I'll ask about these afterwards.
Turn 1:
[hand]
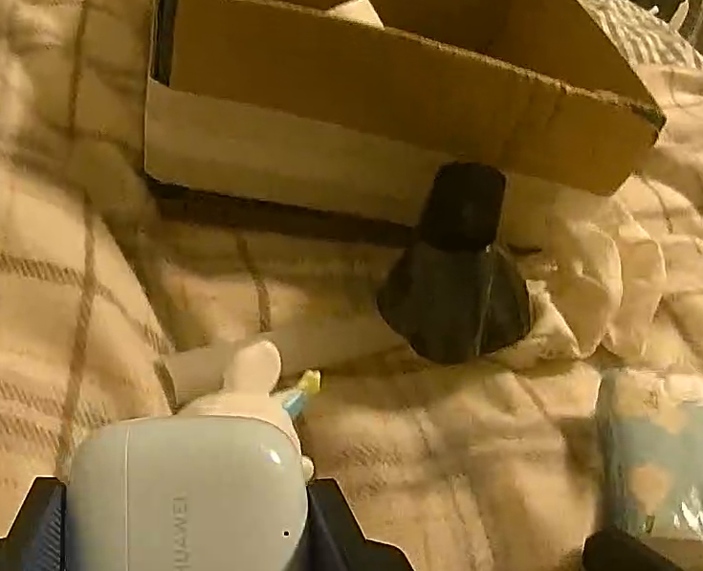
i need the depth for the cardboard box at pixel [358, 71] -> 19.9 centimeters
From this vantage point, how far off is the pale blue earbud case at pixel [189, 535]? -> 9.4 centimeters
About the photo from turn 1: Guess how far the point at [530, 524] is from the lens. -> 15.8 centimeters
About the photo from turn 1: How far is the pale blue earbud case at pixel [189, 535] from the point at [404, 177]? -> 17.6 centimeters
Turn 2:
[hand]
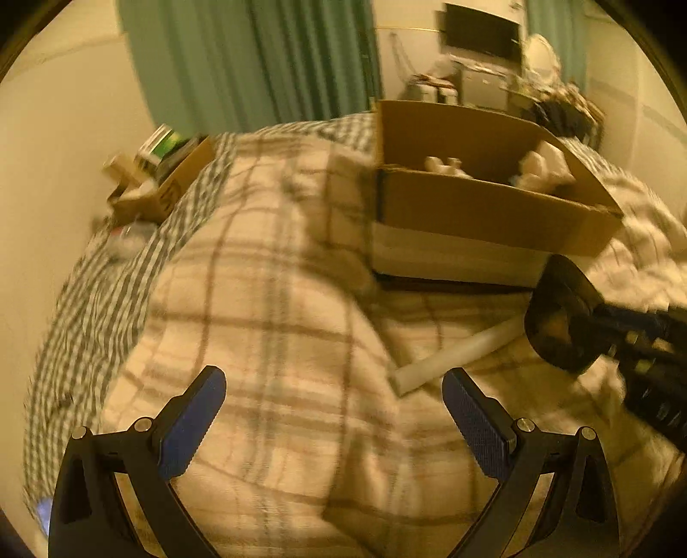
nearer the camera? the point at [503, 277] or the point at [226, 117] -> the point at [503, 277]
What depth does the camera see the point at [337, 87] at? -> 169.4 centimeters
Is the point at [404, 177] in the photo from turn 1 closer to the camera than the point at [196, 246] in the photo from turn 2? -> nope
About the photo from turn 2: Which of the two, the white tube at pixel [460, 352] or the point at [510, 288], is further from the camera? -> the point at [510, 288]
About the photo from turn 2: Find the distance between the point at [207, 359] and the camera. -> 14.9 centimeters
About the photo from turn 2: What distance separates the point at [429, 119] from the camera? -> 23.8 centimeters
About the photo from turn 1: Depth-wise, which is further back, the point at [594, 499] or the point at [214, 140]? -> the point at [214, 140]
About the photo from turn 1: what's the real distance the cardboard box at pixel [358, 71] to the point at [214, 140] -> 6.1 centimeters
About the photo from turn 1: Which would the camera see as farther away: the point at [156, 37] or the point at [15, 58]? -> the point at [15, 58]
